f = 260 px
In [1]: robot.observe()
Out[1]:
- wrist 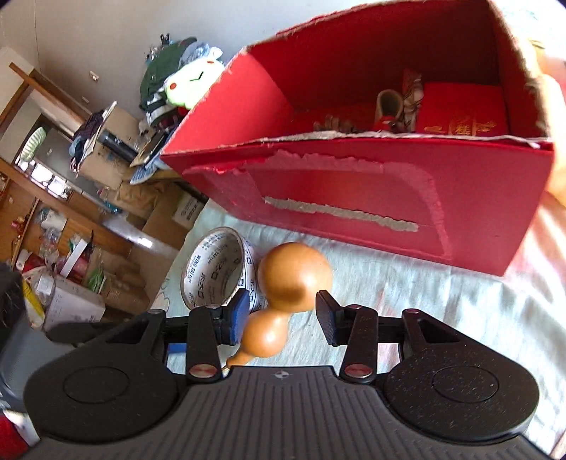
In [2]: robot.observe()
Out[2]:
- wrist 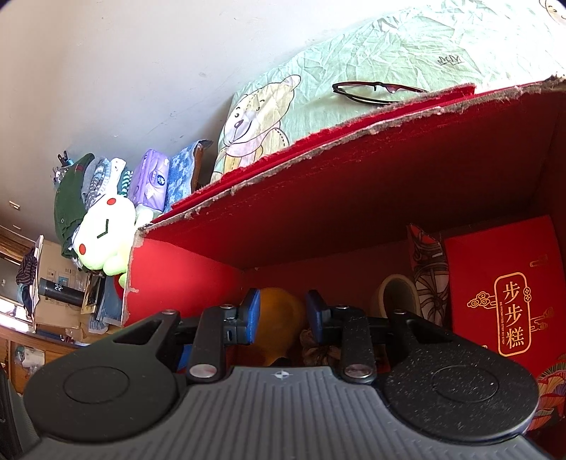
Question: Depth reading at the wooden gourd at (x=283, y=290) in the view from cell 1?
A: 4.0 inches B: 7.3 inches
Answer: B

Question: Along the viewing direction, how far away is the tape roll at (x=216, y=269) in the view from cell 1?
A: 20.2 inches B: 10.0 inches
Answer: B

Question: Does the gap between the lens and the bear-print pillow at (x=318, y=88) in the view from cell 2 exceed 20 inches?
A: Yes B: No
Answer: B

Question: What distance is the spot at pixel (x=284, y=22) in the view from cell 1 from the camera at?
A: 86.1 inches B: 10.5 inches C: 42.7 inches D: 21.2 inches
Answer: D

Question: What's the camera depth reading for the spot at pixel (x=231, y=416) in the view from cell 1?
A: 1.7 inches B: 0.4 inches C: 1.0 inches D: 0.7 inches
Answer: A

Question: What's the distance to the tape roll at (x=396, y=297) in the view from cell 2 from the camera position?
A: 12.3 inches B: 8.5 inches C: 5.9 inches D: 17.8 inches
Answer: C

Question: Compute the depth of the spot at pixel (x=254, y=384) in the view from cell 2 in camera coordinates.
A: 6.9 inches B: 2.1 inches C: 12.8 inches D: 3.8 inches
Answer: B

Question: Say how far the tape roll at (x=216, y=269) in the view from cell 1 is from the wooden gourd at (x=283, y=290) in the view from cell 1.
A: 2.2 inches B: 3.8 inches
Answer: B

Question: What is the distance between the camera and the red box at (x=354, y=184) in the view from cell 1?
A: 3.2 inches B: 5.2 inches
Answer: B

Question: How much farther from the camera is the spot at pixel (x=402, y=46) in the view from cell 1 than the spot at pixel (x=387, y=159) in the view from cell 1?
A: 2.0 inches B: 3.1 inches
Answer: B

